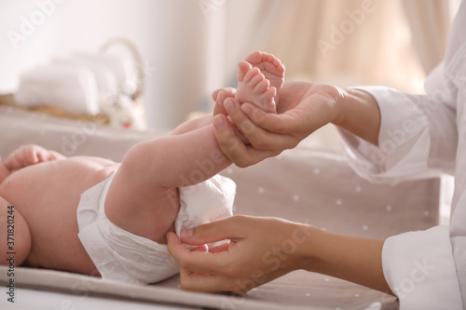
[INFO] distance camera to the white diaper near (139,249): 855 mm
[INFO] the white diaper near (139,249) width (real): 170 mm
